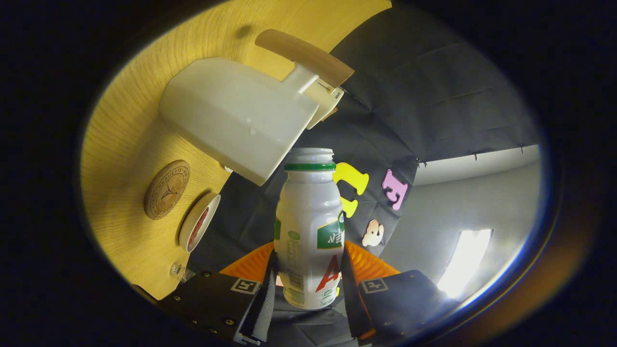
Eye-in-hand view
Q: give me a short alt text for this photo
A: a fisheye view of a gripper's jaws around a small white bottle, with a wooden surface and dark cloth behind it.
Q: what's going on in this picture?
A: a gripper with orange and black fingers is at a white bottle with a green band, near a white pitcher with a wooden-looking handle, a round coaster and some colorful letters on a dark cloth.
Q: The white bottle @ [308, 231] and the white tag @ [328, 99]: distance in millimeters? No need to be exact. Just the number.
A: 523
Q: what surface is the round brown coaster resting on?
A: the light wooden surface
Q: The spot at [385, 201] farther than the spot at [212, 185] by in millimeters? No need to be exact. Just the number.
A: 872
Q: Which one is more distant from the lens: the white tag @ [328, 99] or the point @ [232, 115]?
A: white tag
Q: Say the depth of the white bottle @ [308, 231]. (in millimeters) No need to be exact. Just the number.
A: 98
